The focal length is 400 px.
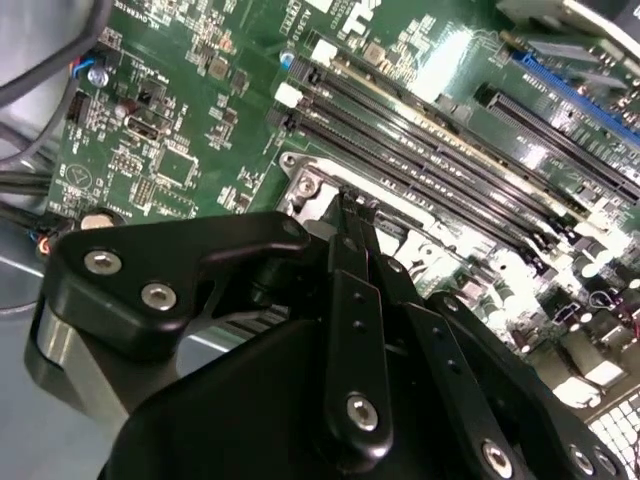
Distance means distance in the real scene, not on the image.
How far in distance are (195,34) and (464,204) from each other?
5.52 inches

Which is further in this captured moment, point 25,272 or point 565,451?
point 25,272

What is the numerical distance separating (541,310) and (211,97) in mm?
208

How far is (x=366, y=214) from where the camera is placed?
0.156 m

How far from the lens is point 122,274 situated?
0.237 ft

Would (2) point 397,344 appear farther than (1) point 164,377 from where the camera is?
Yes

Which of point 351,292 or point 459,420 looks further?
point 351,292

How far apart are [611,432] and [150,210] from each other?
10.47 inches

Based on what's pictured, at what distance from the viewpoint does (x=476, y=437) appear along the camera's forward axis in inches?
2.66

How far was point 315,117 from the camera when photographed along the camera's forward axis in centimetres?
16.8

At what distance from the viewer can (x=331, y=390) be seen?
6.6 centimetres

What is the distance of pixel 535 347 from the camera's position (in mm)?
238

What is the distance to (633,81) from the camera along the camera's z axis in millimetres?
101

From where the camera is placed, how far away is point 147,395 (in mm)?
66

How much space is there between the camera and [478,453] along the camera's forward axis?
0.210 feet

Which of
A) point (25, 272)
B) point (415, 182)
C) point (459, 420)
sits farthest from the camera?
point (25, 272)

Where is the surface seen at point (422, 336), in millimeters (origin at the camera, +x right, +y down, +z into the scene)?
(24, 23, 91)

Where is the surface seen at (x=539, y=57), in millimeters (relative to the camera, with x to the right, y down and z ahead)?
(79, -64, 141)

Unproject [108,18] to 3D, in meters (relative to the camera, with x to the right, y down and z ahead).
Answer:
(-0.079, -0.082, 0.147)

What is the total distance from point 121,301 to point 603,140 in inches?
7.91

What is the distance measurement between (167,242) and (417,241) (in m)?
0.137

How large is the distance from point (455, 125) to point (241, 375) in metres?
0.145

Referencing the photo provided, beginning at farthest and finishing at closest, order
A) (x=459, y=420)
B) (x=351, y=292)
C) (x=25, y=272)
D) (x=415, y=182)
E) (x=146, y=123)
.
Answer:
(x=25, y=272), (x=415, y=182), (x=146, y=123), (x=351, y=292), (x=459, y=420)
